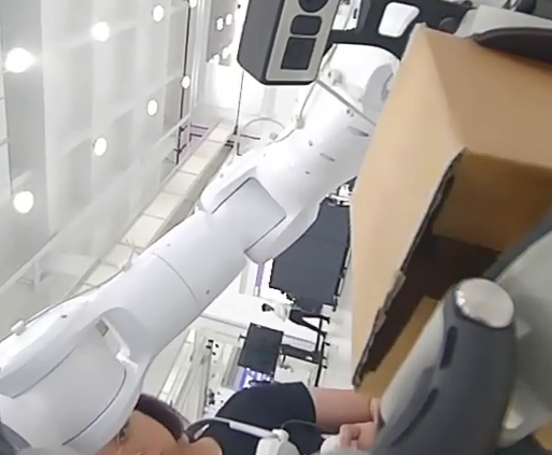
Depth to the point at <264, 5>, please. Tell me briefly. -> The camera is 0.23 metres from the point at <264, 5>.
Depth to the point at <69, 259>, please. Tell me briefly. -> The camera is 5.56 metres from the point at <69, 259>.
Depth to the point at <70, 253>, please. Tell me briefly. -> The camera is 5.55 metres from the point at <70, 253>.
Depth to the point at <36, 229>, please. Tell me briefly. -> The camera is 4.99 metres from the point at <36, 229>.
Depth to the point at <75, 57>, please. Tell me briefly. -> The camera is 4.82 metres from the point at <75, 57>.
Depth to the point at <328, 160>, please. Tell me briefly. -> The camera is 0.45 metres from the point at <328, 160>.
More than 0.04 metres between the camera and the point at <451, 341>? (Y/N) -> Y
